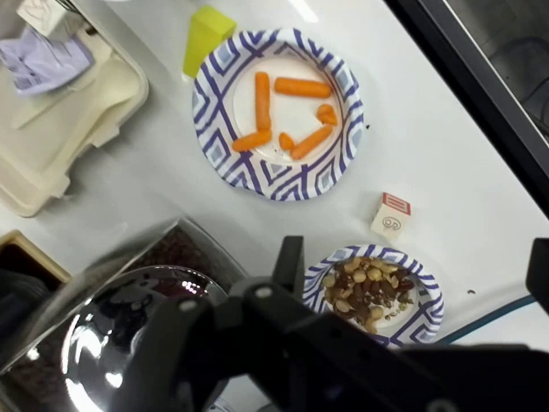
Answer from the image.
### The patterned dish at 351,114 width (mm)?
148

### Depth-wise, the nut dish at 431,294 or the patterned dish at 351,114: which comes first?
patterned dish

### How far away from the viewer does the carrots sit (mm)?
367

